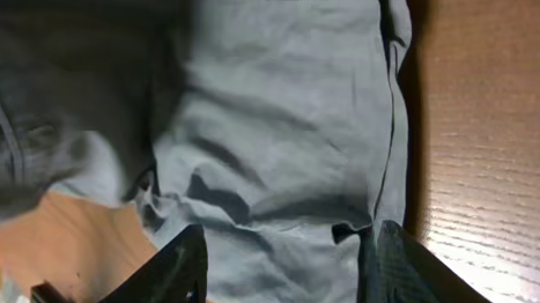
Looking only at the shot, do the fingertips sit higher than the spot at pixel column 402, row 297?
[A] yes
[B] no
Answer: A
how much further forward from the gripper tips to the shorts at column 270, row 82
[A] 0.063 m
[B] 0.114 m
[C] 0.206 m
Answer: C
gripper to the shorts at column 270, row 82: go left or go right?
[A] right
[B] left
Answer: B
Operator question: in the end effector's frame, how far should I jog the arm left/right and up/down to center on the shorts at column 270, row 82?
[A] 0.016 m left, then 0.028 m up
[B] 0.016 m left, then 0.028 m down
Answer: B
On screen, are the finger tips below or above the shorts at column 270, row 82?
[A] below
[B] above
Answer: A
